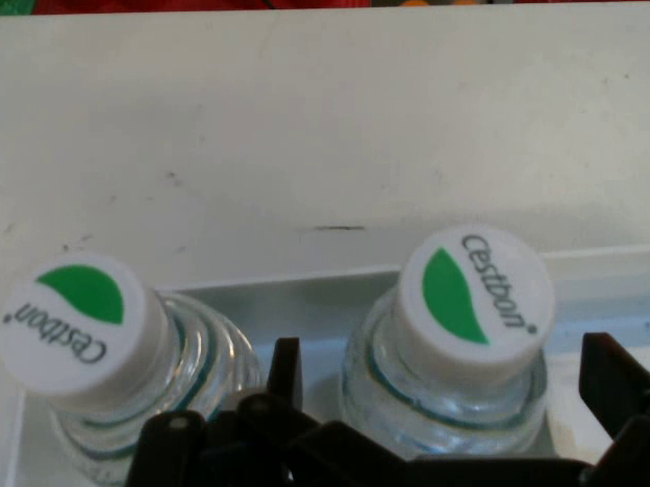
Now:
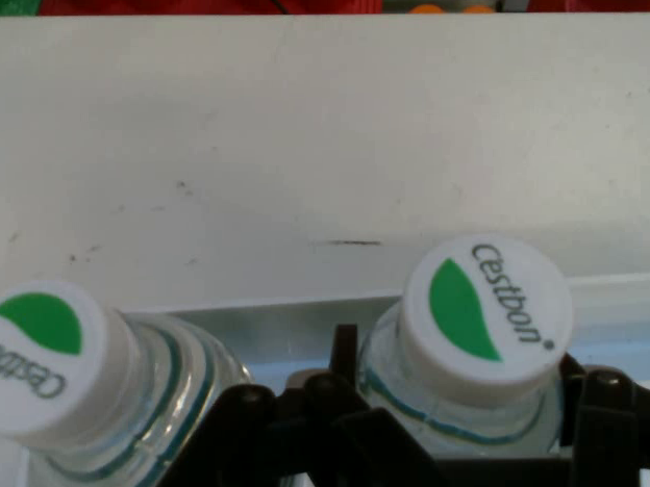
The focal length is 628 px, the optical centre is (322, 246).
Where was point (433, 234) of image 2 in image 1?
[416, 218]
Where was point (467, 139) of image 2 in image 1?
[448, 127]
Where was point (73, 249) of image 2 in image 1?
[67, 237]
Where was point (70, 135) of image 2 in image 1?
[63, 129]
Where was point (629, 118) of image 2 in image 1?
[605, 103]
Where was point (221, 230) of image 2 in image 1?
[211, 218]
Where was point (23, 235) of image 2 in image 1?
[19, 226]
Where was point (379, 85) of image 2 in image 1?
[363, 76]
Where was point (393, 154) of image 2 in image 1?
[377, 142]
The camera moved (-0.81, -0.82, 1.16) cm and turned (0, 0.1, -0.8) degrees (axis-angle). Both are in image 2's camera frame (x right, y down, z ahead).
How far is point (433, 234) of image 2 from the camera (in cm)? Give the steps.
Match in image 1: (416, 218)
Lens distortion: small
Corrected for the turn = (416, 218) rotated by (0, -0.1, 0.8) degrees = (415, 219)
Disparity in x = 415 - 433 = -18 px
Pixels from centre = 415 - 322 = 93 px
Depth = (focal length · move right - pixels from centre · move ahead) / disparity = (628 · (-0.81) - 93 · 1.16) / (-18) = (-508.68 - 107.88) / (-18) = -616.56 / (-18) = 34.3 cm
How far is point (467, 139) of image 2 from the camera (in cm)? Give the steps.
Match in image 1: (448, 127)
Lens distortion: small
Corrected for the turn = (448, 127) rotated by (0, -0.1, 0.8) degrees = (449, 129)
Disparity in x = 449 - 467 = -18 px
Pixels from centre = 449 - 322 = 127 px
Depth = (focal length · move right - pixels from centre · move ahead) / disparity = (628 · (-0.81) - 127 · 1.16) / (-18) = (-508.68 - 147.32) / (-18) = -656 / (-18) = 36.4 cm
